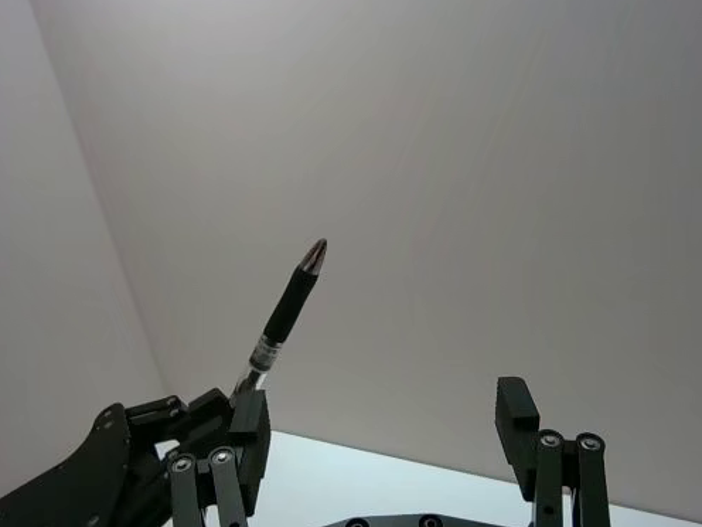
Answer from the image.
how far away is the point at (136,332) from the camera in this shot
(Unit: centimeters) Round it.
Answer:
105 cm
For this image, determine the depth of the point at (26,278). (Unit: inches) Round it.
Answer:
35 in
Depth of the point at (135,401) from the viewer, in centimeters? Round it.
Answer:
105 cm
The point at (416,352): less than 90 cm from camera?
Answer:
yes
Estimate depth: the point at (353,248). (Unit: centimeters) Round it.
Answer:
64 cm
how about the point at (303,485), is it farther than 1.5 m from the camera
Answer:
no
